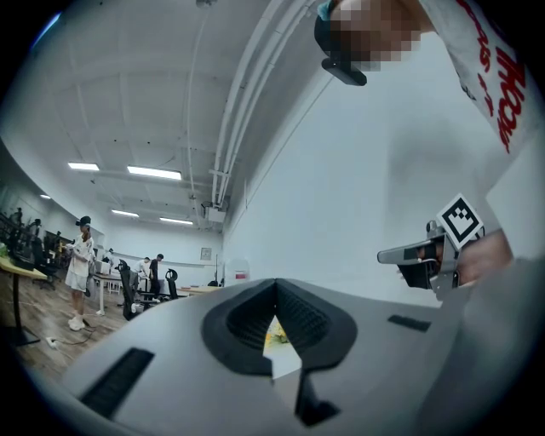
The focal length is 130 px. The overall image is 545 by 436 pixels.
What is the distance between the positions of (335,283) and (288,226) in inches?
18.42

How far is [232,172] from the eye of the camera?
2928 mm

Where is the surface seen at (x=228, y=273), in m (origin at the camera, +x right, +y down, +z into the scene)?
(-0.522, 0.651, 1.404)

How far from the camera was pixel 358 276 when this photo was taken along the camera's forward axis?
0.384 metres

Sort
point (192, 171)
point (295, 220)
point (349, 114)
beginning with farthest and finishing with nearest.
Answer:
point (192, 171), point (295, 220), point (349, 114)

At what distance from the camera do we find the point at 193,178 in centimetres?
288.7

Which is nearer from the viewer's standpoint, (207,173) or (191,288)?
(191,288)

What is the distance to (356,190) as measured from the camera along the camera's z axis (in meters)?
0.439

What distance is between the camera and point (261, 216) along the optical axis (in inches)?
52.13

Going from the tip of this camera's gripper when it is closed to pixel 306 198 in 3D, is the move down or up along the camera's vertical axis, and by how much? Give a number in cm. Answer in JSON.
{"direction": "up", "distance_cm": 16.7}

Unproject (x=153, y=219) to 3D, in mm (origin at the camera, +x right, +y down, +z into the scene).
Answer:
(-4479, 24, 3811)

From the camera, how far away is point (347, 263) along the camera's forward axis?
43.5cm

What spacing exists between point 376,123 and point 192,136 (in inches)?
111.29

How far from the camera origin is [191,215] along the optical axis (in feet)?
13.851

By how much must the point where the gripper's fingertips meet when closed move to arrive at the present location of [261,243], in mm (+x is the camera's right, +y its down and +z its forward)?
(-117, 186, 1128)

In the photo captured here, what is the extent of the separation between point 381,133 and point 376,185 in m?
0.206

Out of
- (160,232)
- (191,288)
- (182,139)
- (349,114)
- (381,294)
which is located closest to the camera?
(381,294)

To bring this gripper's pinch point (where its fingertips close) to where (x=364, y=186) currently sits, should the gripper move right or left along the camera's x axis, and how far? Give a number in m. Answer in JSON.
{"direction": "right", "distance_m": 0.330}

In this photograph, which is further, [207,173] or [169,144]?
[207,173]

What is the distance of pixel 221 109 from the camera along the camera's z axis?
5.552 feet

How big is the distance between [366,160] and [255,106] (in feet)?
7.043

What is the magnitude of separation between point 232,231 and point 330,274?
104.32 inches

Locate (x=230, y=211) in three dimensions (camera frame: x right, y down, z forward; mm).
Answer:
(-1210, -199, 3539)

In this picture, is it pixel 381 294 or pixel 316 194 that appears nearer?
pixel 381 294

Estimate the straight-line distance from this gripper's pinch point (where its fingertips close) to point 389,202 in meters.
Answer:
0.432

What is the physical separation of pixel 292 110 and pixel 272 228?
1094mm

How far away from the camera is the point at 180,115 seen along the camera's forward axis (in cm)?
158.4
